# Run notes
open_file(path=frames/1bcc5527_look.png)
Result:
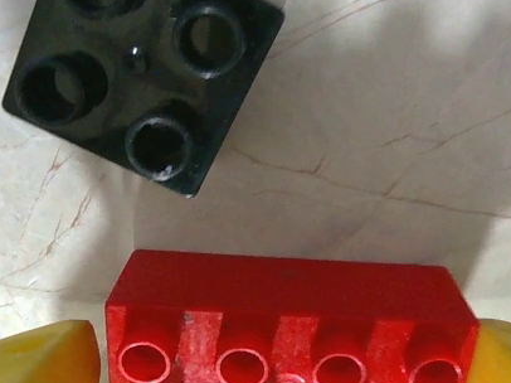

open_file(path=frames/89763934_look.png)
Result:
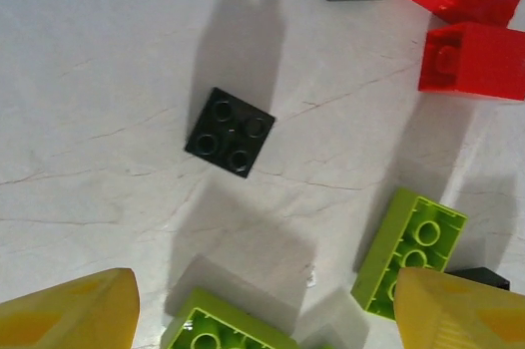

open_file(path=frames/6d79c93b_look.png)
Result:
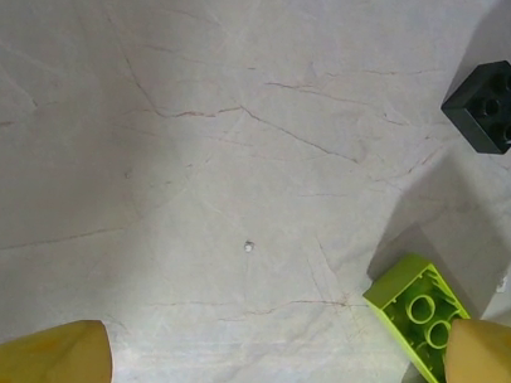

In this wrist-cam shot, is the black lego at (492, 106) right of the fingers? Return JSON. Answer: {"value": true}
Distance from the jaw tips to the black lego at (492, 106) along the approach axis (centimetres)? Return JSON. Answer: {"value_cm": 14.2}
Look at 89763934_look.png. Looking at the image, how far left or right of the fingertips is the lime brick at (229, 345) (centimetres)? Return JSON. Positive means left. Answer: {"left_cm": 1.7}
